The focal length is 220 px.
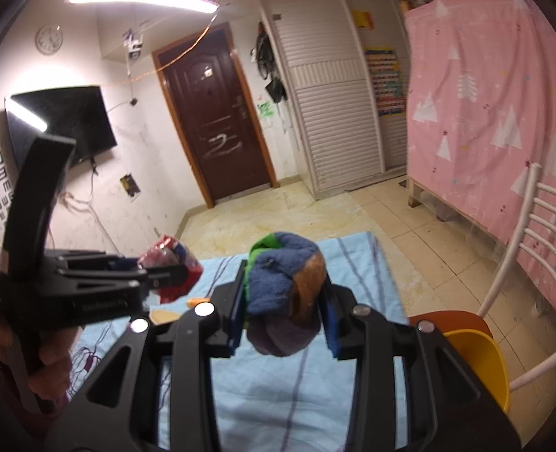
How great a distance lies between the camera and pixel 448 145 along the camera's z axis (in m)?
0.941

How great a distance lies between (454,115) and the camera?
818 mm

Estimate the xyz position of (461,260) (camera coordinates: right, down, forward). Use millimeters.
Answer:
(1102, 224, 979)

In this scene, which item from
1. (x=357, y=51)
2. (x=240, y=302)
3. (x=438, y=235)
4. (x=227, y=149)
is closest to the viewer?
(x=240, y=302)

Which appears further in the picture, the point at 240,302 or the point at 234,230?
the point at 234,230

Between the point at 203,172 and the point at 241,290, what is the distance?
258.5 cm

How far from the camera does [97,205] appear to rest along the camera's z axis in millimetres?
1092

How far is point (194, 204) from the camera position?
259.0 cm

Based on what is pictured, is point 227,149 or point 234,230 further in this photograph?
point 227,149

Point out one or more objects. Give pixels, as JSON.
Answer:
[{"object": "yellow bin", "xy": [482, 363]}]

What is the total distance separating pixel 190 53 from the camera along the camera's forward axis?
171.6cm

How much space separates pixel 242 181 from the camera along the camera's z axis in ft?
8.396

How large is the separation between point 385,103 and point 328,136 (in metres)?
0.693

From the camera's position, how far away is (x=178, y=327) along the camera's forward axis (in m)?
0.065

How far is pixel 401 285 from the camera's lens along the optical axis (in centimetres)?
103.7

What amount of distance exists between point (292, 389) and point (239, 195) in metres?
2.552

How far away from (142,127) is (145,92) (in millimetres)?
448

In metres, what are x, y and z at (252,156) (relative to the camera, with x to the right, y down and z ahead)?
(-0.289, -0.792, 2.412)
